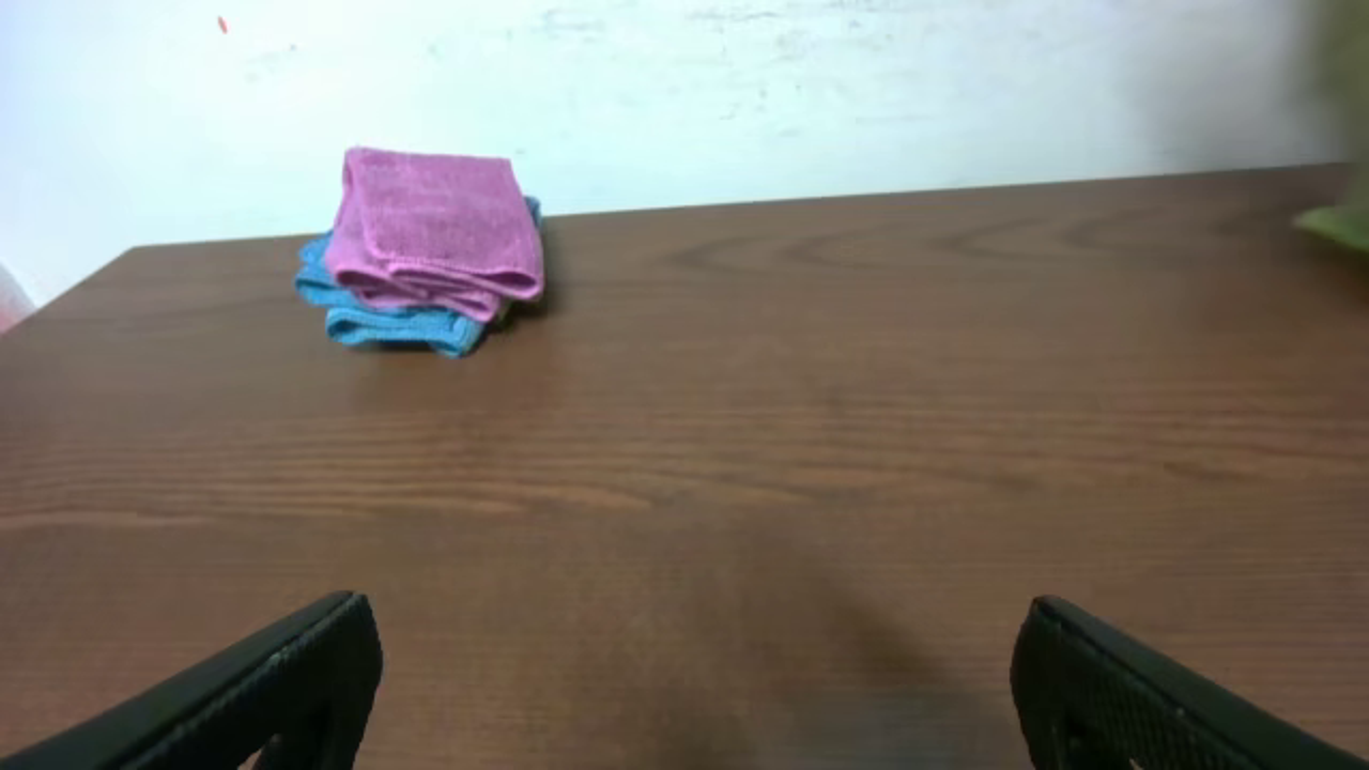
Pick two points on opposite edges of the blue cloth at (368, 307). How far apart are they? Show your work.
True size ~ 10.3 cm
Opposite edges: (302, 268), (449, 356)
Size in the image = sqrt((449 - 302)**2 + (356 - 268)**2) = 171 px
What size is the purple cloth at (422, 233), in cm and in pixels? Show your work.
True size ~ 12.2 cm
Opposite edges: (334, 227), (539, 243)
Size in the image = sqrt((539 - 334)**2 + (243 - 227)**2) = 206 px
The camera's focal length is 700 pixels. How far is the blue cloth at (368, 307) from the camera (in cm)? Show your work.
Distance from the camera = focal length * true size / size in the image = 700 * 10.3 / 171 = 42.2 cm
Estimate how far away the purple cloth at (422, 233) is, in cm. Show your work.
Distance from the camera = focal length * true size / size in the image = 700 * 12.2 / 206 = 41.5 cm
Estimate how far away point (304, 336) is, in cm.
49.2
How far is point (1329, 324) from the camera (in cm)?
39.8
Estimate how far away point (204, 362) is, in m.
0.474
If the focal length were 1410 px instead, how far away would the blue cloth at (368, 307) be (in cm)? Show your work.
Distance from the camera = focal length * true size / size in the image = 1410 * 10.3 / 171 = 84.9 cm
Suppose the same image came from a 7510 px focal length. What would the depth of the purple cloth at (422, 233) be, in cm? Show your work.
Distance from the camera = focal length * true size / size in the image = 7510 * 12.2 / 206 = 444.8 cm
